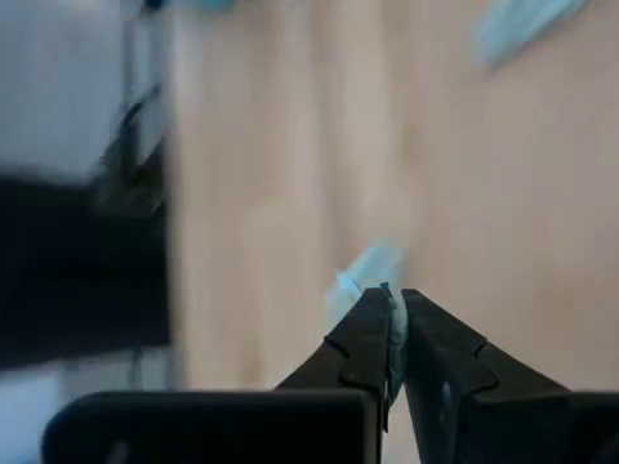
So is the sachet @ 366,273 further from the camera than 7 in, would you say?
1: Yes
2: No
1: Yes
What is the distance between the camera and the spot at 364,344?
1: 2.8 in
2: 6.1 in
1: 2.8 in
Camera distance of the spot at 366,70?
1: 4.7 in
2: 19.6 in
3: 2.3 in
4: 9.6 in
4: 9.6 in
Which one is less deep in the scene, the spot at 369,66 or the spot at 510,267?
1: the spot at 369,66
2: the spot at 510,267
2: the spot at 510,267
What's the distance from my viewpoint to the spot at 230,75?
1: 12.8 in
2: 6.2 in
1: 12.8 in
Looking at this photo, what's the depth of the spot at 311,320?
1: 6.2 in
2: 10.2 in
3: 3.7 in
2: 10.2 in
